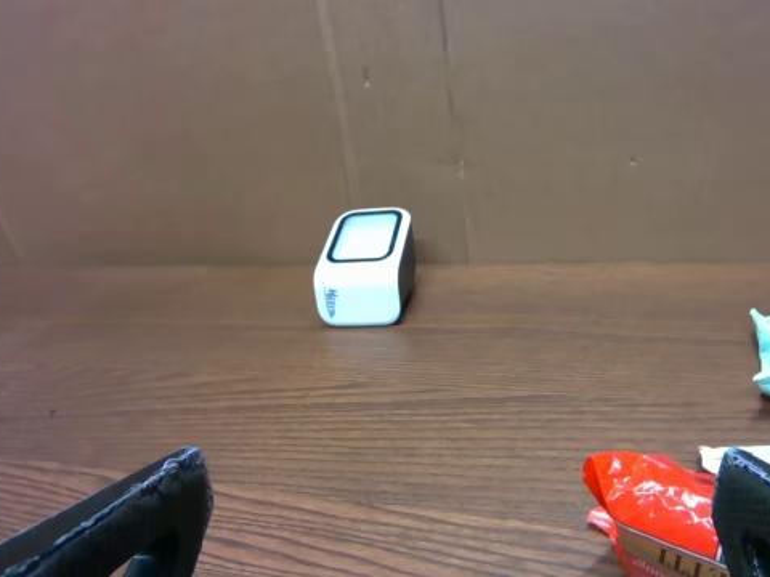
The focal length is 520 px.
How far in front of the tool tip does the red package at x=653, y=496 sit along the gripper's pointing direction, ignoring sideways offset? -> 10.9cm from the fingertips.
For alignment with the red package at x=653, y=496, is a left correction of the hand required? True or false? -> False
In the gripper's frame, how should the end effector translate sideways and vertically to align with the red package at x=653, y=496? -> Move the gripper 9.1cm to the right and 12.0cm down.
